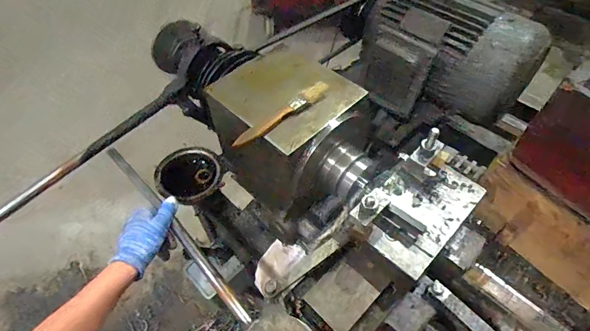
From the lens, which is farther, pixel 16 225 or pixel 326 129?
pixel 16 225

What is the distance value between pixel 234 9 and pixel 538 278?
1058 mm

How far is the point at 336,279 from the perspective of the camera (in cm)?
46.0

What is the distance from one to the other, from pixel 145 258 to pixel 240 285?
25.1 cm

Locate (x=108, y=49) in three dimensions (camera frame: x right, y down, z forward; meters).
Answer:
(-0.265, -0.166, 0.506)

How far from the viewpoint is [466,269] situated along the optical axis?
50.7 centimetres

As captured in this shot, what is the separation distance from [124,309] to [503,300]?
1.283 m

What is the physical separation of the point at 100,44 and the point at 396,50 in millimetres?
465

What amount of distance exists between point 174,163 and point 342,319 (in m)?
0.465

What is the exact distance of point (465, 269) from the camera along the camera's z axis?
501 mm

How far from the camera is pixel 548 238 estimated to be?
582mm

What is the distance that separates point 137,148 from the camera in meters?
0.633

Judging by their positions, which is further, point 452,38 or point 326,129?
point 452,38

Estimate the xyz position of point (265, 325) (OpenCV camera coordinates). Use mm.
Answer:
(-36, 190, 422)

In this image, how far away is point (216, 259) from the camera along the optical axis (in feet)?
2.338

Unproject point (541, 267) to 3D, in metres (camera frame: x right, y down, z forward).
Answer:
(0.432, 0.179, 0.621)

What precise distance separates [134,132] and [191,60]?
15.5 centimetres

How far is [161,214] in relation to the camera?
534 mm

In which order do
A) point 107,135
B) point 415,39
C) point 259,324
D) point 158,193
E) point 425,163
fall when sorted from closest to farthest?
point 259,324 < point 425,163 < point 107,135 < point 415,39 < point 158,193

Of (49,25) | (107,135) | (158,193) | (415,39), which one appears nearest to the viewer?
(49,25)

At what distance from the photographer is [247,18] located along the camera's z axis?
4.057 feet

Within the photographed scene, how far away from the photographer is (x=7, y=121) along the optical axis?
1.263ft

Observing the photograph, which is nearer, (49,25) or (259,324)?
(49,25)
